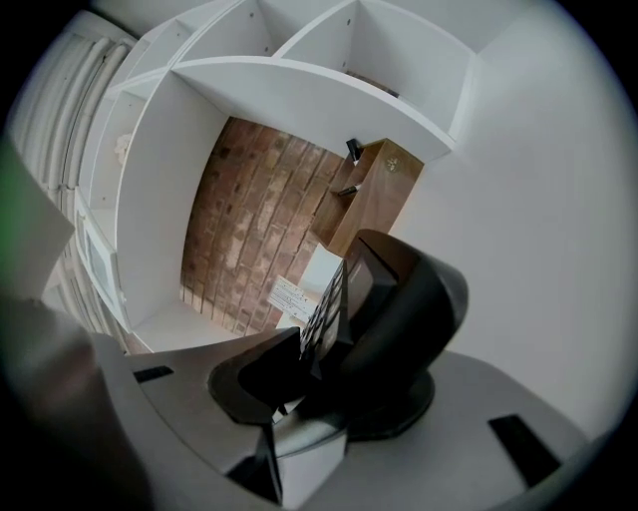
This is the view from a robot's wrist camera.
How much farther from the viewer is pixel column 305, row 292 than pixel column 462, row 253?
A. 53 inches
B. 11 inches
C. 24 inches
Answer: B.
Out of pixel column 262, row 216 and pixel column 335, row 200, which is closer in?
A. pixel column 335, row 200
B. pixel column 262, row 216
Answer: A.
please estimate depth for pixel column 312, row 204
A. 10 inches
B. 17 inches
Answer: B.
